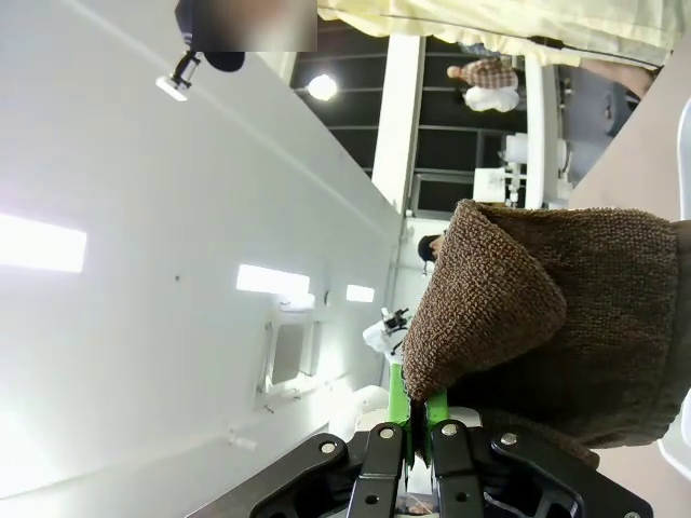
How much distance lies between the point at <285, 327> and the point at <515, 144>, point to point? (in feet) 11.9 feet.
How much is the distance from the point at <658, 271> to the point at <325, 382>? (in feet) 13.7 feet.
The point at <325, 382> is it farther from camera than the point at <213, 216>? Yes.
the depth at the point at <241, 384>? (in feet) 8.9 feet.
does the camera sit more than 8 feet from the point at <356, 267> Yes.
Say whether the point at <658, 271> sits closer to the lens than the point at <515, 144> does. Yes.
